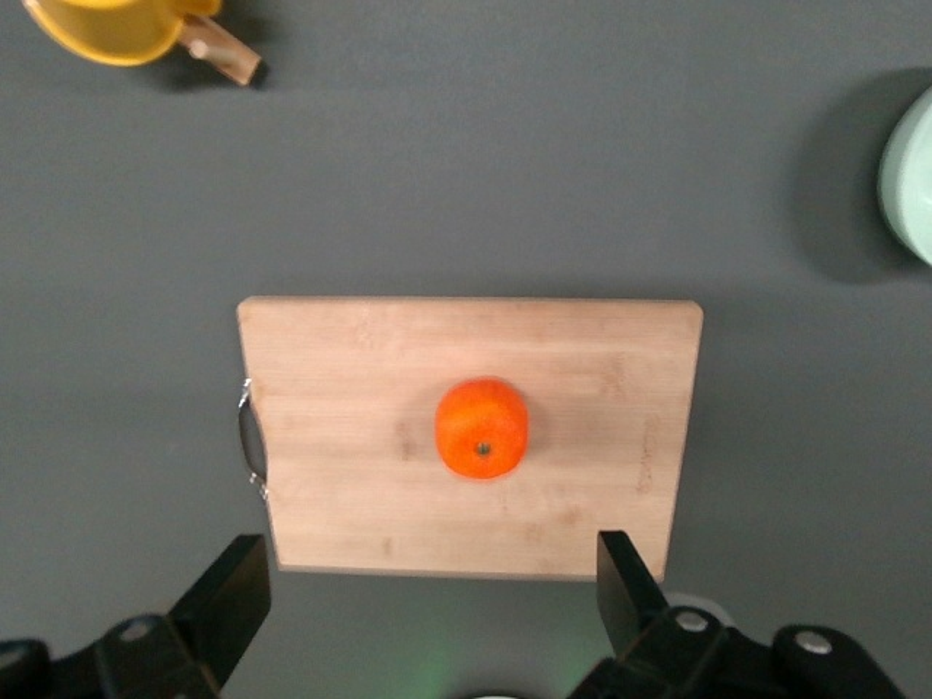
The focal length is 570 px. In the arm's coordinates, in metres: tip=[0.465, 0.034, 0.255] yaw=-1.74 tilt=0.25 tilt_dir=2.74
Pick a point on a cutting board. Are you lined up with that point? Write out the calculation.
Cutting board: pixel (351, 374)
Spot straight below the gripper: (476, 326)
Gap right in the image: about -0.094 m
Gap up in the image: about -0.037 m
Image right, in the arm's axes = (cos(yaw), sin(yaw)) = (cos(-1.74), sin(-1.74)) = (-0.168, -0.986)
Image up, in the arm's axes = (-sin(yaw), cos(yaw)) = (0.986, -0.168)
Move = gap right * image right + gap up * image up = -0.094 * (-0.168, -0.986) + (-0.037) * (0.986, -0.168) = (-0.021, 0.099) m
Target = tip + move = (0.465, 0.034) + (-0.021, 0.099) = (0.444, 0.133) m
Distance to move = sqrt((-0.021)^2 + 0.099^2) = 0.101 m
Lined up (within 0.02 m)? 0.101 >= 0.02, so no
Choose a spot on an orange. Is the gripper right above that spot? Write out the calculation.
Orange: pixel (481, 421)
Spot straight below the gripper: (476, 326)
Gap right in the image: about 0.004 m
Gap up in the image: about -0.050 m
Image right, in the arm's axes = (cos(yaw), sin(yaw)) = (cos(-1.74), sin(-1.74)) = (-0.168, -0.986)
Image up, in the arm's axes = (-sin(yaw), cos(yaw)) = (0.986, -0.168)
Move = gap right * image right + gap up * image up = 0.004 * (-0.168, -0.986) + (-0.050) * (0.986, -0.168) = (-0.050, 0.004) m
Target = tip + move = (0.465, 0.034) + (-0.050, 0.004) = (0.415, 0.038) m
Distance to move = sqrt((-0.050)^2 + 0.004^2) = 0.050 m
Lined up (within 0.02 m)? 0.050 >= 0.02, so no
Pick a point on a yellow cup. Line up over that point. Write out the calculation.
Yellow cup: pixel (114, 32)
Spot straight below the gripper: (476, 326)
Gap right in the image: about -0.178 m
Gap up in the image: about 0.179 m
Image right, in the arm's axes = (cos(yaw), sin(yaw)) = (cos(-1.74), sin(-1.74)) = (-0.168, -0.986)
Image up, in the arm's axes = (-sin(yaw), cos(yaw)) = (0.986, -0.168)
Move = gap right * image right + gap up * image up = -0.178 * (-0.168, -0.986) + 0.179 * (0.986, -0.168) = (0.206, 0.145) m
Target = tip + move = (0.465, 0.034) + (0.206, 0.145) = (0.671, 0.179) m
Distance to move = sqrt(0.206^2 + 0.145^2) = 0.252 m
Lined up to begin with (within 0.02 m)? 0.252 >= 0.02, so no
